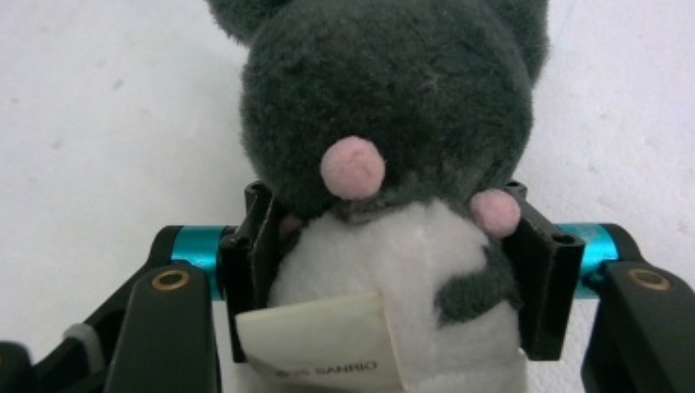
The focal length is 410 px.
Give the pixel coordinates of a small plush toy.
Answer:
[391, 141]

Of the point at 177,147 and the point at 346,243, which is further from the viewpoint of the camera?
the point at 177,147

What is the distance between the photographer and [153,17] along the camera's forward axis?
6.71 inches

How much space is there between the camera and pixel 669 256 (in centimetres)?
13.1

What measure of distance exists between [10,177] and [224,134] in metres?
0.08

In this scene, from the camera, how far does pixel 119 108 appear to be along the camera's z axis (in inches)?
6.18

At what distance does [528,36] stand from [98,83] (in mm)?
159

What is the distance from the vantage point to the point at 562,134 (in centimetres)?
14.6

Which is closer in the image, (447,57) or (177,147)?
(447,57)

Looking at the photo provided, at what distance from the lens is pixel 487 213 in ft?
0.26

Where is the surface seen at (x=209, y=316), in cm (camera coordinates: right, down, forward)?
(-2.1, 1.9, 6.2)

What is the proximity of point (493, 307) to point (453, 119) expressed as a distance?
0.03 m

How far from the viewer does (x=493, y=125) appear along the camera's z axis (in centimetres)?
7.4

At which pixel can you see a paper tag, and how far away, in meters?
[320, 346], 0.062 meters

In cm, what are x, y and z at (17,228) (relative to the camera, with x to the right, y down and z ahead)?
(-11.9, 1.2, 14.2)

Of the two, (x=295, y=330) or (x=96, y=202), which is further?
(x=96, y=202)

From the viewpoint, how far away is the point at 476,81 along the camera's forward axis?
0.07 metres

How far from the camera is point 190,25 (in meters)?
0.17

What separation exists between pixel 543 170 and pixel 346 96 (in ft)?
0.33
